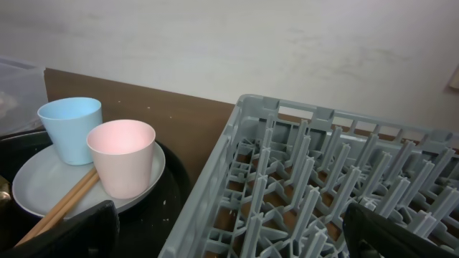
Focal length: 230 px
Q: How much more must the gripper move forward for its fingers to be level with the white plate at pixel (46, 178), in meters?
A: 0.190 m
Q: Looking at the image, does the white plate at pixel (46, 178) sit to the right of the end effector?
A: no
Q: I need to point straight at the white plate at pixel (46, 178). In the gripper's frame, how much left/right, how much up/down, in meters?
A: left 0.253 m, then down 0.126 m
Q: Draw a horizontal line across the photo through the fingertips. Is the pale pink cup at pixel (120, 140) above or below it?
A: above
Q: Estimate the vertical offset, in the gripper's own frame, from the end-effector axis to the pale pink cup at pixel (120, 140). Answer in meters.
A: down 0.075 m
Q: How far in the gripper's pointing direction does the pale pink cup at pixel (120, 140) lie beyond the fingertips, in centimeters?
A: 20.6 cm
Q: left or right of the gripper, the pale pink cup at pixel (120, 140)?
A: left
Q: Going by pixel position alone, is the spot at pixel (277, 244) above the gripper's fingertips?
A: no
